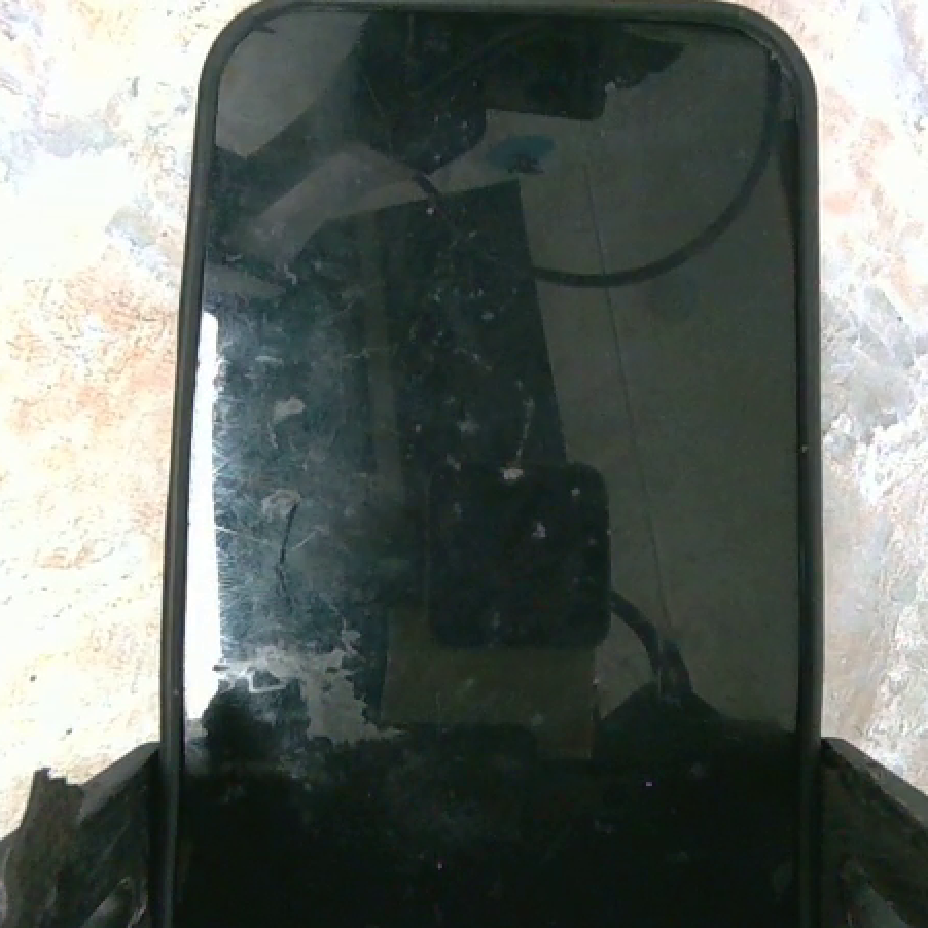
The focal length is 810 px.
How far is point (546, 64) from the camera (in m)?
0.093
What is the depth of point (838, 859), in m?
0.084
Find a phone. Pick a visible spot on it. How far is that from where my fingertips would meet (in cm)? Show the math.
Where the fingertips would meet: pixel (492, 785), depth ≈ 9.5 cm
Phone: pixel (492, 721), depth ≈ 8.9 cm
Forward = object depth − fingertip depth = 8.9 − 9.5 = -0.6 cm
Right of the fingertips ≈ 0.0 cm
Down from the fingertips ≈ -0.9 cm
Total distance = √(forward² + right² + down²) = √((-0.6)² + 0.0² + (-0.9)²) = 1.1 cm
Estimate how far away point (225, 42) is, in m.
0.092
